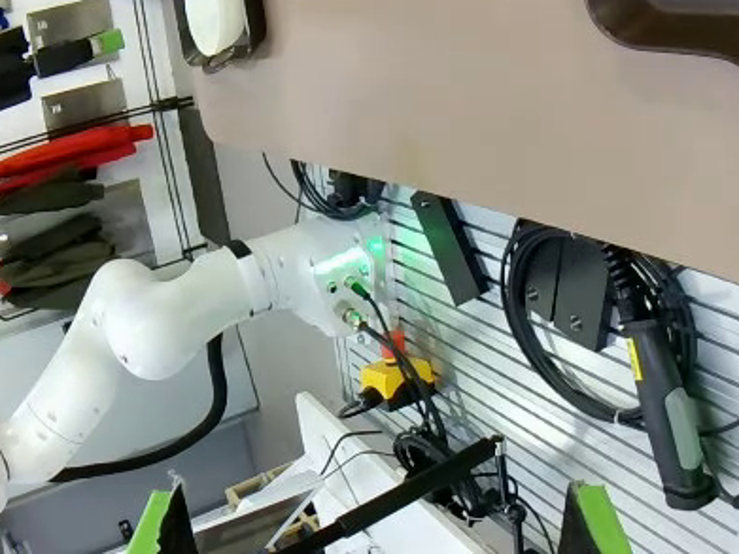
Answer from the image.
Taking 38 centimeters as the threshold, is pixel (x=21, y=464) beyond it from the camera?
yes
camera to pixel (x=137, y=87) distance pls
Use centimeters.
439.7 centimeters
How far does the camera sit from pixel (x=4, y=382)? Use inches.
169.1 inches
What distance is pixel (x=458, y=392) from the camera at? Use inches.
36.2 inches
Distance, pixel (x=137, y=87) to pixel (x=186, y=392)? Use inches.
83.6 inches
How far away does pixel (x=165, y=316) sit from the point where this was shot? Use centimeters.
84.5 centimeters
